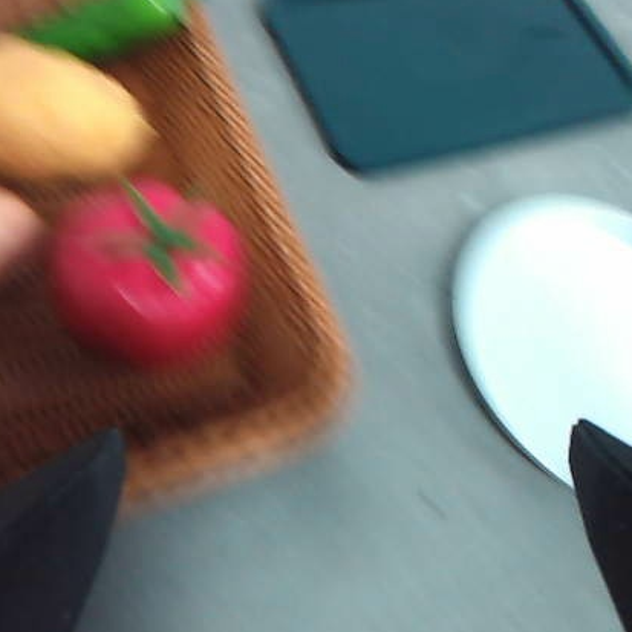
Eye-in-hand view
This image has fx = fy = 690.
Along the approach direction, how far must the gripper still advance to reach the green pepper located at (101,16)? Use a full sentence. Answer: The approach depth from the fingertips to the green pepper located at (101,16) is about 11.1in.
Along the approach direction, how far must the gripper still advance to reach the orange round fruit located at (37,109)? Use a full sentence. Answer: The approach depth from the fingertips to the orange round fruit located at (37,109) is about 8.7in.
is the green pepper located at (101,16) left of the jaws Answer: yes
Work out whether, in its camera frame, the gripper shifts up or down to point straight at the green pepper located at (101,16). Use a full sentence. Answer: In this camera frame, the fingers aim at the green pepper located at (101,16) once they move up.
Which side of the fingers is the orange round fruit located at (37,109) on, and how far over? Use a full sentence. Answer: Centering the tool tip on the orange round fruit located at (37,109) calls for a sideways translation of 5.7in to the left.
